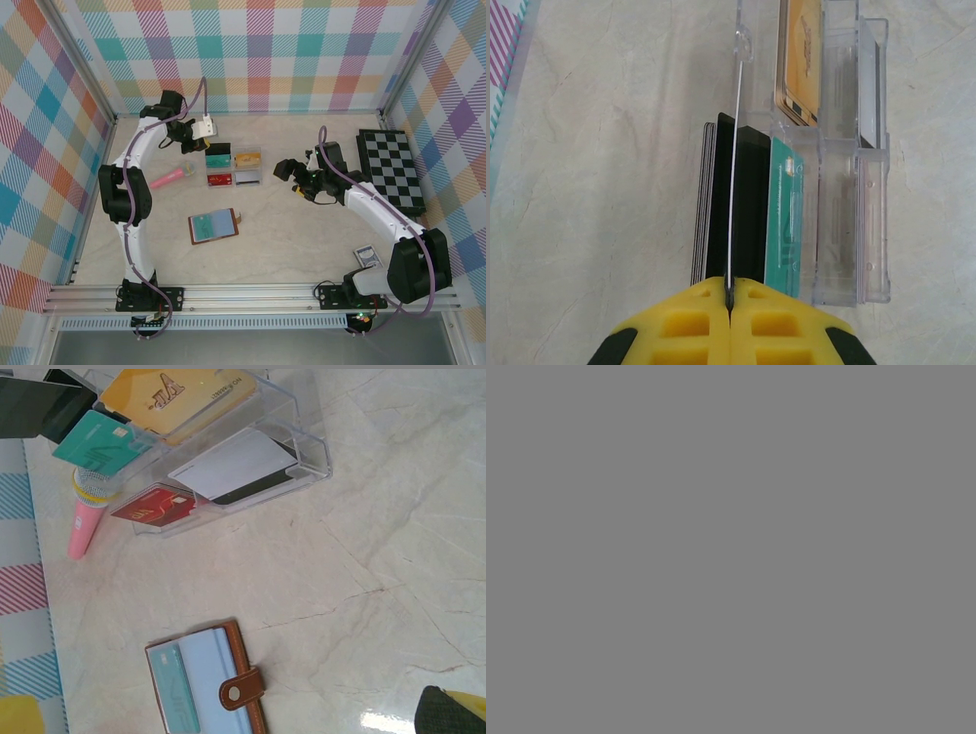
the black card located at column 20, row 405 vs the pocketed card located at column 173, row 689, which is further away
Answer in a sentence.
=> Ranking the black card located at column 20, row 405 and the pocketed card located at column 173, row 689 by depth, the farther comes out as the pocketed card.
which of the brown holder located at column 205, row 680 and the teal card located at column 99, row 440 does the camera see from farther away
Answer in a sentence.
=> Measured from the camera, the farther of the brown holder located at column 205, row 680 and the teal card located at column 99, row 440 is the brown holder.
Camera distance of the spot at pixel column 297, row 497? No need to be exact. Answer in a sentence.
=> By my estimate, the spot at pixel column 297, row 497 is 26 centimetres from the camera.
